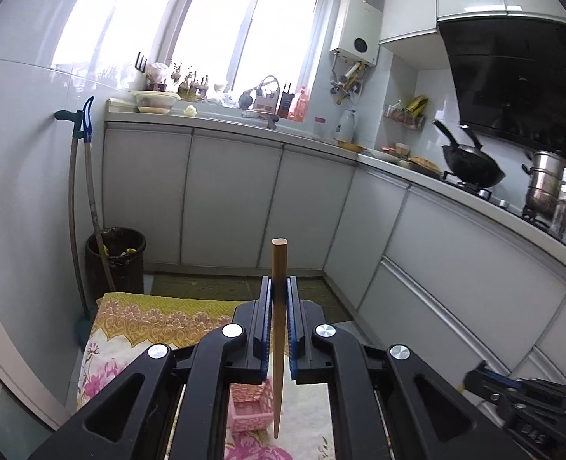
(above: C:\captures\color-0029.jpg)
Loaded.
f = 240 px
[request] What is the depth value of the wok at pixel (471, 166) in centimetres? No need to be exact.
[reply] 72 cm
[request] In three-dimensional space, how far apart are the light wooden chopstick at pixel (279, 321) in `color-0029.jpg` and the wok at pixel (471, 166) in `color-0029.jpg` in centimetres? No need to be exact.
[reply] 101 cm
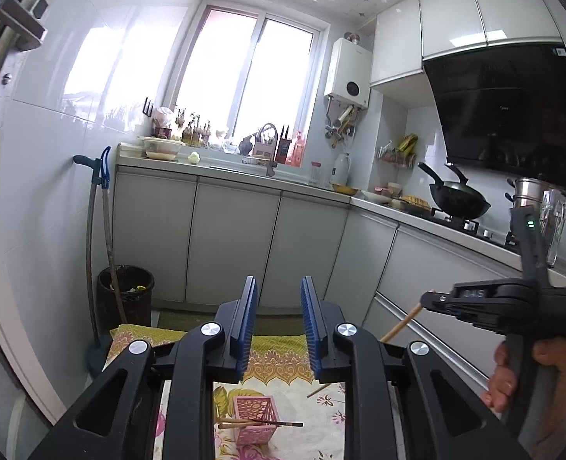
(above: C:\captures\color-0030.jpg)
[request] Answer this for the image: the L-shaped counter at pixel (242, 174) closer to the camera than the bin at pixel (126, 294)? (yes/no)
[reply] no
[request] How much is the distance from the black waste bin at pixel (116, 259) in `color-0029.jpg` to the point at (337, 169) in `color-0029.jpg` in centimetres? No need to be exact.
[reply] 106 cm
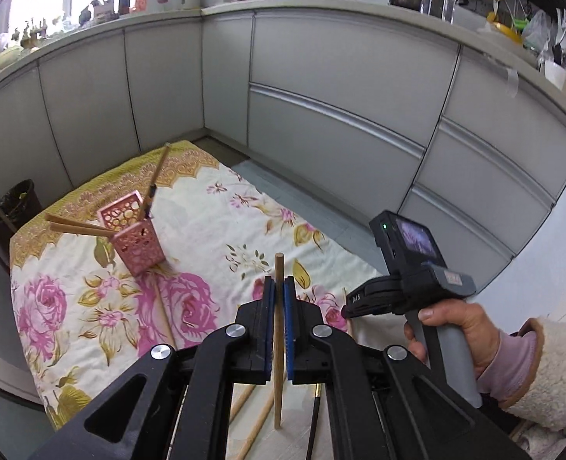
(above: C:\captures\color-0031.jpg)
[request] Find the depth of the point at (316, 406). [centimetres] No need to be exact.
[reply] 23 cm
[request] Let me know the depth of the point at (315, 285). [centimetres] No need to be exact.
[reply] 36 cm
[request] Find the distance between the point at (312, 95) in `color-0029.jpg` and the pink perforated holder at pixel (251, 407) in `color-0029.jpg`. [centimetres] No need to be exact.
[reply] 171 cm
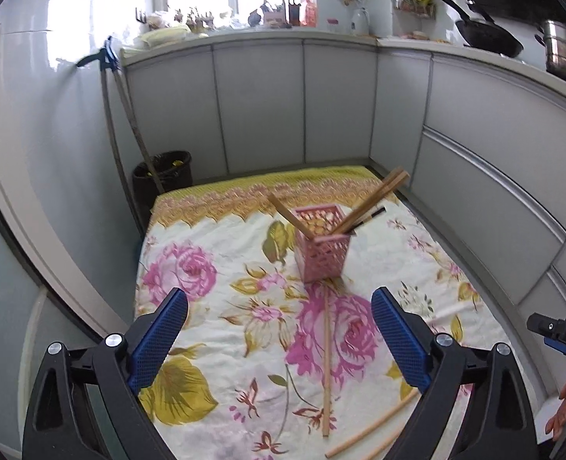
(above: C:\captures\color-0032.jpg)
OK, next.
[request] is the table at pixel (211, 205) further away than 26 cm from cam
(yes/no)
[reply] yes
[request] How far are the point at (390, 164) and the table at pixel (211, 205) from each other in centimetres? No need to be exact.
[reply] 97 cm
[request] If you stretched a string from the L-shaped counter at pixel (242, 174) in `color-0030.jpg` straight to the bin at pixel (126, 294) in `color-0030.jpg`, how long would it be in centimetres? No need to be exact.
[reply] 72 cm
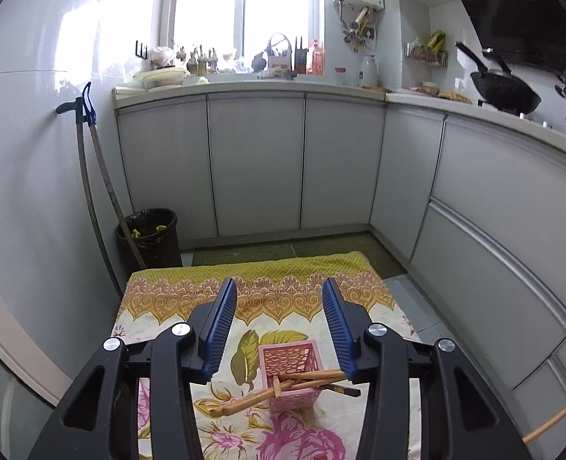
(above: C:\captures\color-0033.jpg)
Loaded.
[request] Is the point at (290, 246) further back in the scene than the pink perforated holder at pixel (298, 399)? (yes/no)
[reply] yes
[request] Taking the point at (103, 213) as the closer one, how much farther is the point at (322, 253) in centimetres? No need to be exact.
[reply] 48 cm
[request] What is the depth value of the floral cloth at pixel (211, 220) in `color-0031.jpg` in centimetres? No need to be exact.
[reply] 43 cm
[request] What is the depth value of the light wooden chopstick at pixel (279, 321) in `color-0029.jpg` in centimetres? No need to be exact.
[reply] 12 cm
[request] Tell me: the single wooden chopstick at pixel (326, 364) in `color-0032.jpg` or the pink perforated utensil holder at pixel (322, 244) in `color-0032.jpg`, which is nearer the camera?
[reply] the single wooden chopstick
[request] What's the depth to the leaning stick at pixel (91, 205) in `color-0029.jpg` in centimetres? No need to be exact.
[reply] 49 cm
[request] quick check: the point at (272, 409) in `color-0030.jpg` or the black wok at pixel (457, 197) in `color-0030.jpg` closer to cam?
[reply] the point at (272, 409) in `color-0030.jpg`
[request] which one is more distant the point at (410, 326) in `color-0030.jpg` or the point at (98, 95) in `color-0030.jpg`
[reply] the point at (410, 326) in `color-0030.jpg`
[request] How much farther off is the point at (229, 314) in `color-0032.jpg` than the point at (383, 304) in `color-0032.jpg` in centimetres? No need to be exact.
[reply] 24 cm
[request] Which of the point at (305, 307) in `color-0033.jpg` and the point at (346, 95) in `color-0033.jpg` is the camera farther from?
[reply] the point at (346, 95) in `color-0033.jpg`
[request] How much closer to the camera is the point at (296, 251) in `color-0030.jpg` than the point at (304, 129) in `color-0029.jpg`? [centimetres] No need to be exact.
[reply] 29 cm
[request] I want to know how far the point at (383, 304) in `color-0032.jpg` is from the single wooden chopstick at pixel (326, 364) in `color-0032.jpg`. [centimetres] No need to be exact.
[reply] 23 cm
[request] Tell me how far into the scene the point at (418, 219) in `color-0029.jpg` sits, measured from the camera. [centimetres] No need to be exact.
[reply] 80 cm
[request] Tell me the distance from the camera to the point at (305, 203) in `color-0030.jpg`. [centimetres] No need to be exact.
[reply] 121 cm
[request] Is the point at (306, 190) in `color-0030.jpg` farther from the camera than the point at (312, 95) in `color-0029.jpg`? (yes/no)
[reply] no
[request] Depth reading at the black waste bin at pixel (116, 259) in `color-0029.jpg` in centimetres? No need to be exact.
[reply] 68 cm
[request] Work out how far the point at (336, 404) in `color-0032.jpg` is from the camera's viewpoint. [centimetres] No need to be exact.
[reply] 23 cm
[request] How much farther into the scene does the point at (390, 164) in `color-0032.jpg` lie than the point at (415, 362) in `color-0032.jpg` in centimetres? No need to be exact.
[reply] 106 cm
